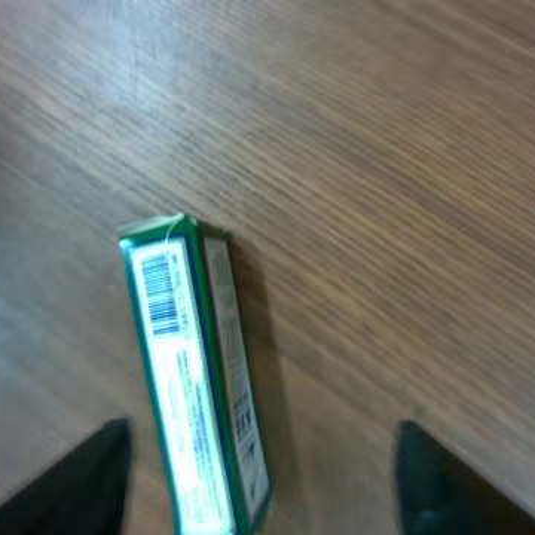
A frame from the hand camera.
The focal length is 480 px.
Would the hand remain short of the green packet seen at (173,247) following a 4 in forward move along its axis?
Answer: No.
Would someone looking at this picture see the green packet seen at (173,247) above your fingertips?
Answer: Yes.
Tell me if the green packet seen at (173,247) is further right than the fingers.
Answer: No.
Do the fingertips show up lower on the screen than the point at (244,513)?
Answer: No.
